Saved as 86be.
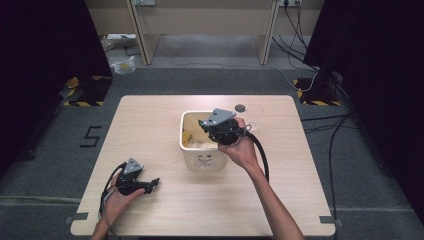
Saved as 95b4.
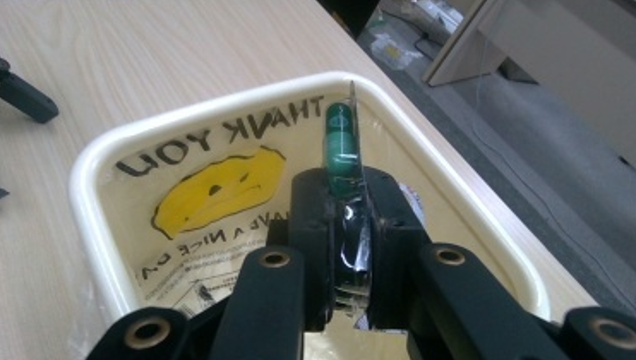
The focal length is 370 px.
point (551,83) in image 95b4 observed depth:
136 centimeters
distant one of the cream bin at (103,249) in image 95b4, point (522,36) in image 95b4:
point (522,36) in image 95b4
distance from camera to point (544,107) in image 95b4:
193 centimeters
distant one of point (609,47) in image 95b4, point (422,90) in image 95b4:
point (422,90) in image 95b4
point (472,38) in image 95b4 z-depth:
154 centimeters
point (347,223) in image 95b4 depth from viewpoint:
9 centimeters
